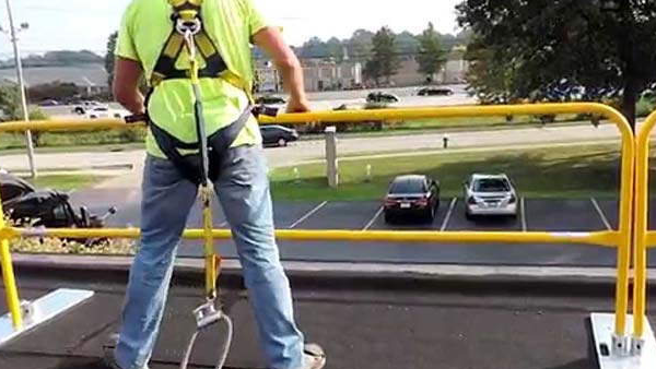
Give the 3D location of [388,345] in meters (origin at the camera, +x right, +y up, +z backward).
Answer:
(0.26, -0.68, -2.71)

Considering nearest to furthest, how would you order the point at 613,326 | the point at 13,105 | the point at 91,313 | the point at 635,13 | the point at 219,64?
the point at 219,64
the point at 613,326
the point at 91,313
the point at 635,13
the point at 13,105

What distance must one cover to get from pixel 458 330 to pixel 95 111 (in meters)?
49.5

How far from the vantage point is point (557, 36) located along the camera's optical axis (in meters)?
20.4

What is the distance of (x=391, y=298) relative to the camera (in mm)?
3202

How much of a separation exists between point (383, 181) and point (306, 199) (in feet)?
12.6

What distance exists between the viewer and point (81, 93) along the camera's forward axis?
73.3 meters

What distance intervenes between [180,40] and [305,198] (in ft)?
68.4

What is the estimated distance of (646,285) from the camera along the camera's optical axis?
2979 millimetres

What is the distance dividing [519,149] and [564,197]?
10785 millimetres

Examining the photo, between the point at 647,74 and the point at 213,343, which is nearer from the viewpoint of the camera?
the point at 213,343

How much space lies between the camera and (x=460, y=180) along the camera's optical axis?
24.8 meters

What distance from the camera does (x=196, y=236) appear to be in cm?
321

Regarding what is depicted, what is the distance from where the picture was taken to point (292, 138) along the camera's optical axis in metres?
34.0

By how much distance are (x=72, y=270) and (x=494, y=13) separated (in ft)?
66.4

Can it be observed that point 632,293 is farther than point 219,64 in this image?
Yes

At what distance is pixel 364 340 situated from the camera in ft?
9.10

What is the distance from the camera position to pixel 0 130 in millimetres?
3018

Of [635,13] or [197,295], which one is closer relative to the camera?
[197,295]

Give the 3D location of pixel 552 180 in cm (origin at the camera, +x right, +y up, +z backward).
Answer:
(863, 15, -2412)

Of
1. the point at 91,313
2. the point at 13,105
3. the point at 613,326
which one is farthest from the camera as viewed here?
the point at 13,105

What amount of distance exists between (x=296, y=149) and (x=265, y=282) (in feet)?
113

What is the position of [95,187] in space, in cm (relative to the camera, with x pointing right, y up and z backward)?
(-967, -11, -2749)
